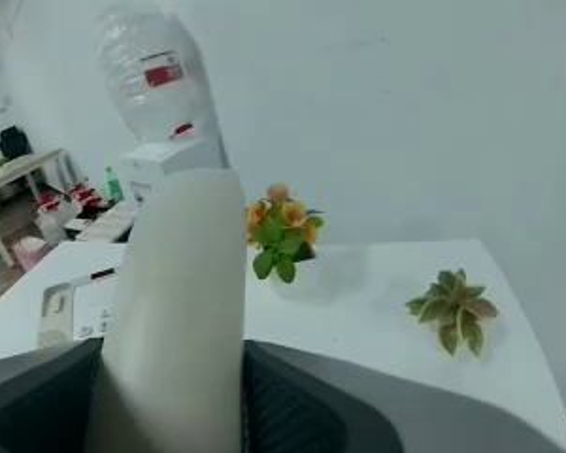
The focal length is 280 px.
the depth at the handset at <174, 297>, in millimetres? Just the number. 89
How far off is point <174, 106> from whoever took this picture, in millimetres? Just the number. 860
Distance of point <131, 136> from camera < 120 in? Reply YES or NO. YES
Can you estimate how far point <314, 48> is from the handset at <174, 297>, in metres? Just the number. 0.776
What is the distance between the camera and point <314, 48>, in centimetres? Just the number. 68.6
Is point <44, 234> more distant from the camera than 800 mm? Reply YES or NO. YES
